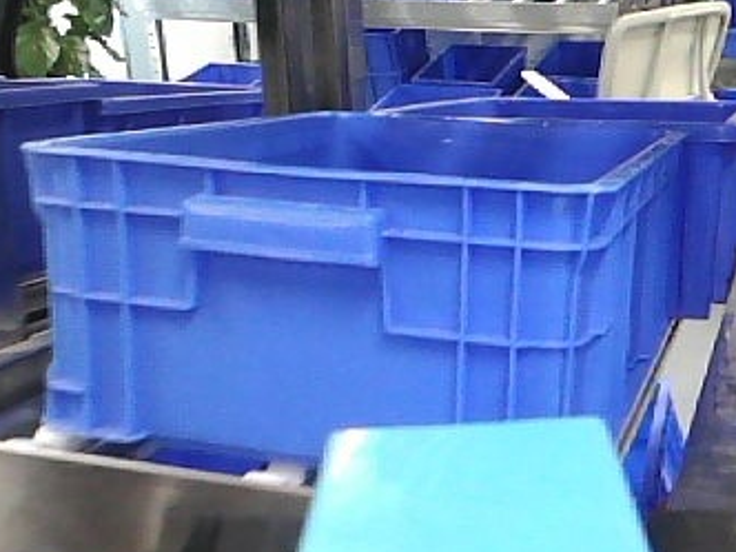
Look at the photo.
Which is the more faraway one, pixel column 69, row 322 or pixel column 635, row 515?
pixel column 69, row 322
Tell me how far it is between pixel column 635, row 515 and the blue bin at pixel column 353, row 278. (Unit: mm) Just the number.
450
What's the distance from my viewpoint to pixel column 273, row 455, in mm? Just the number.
594
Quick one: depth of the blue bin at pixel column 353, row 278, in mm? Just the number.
547
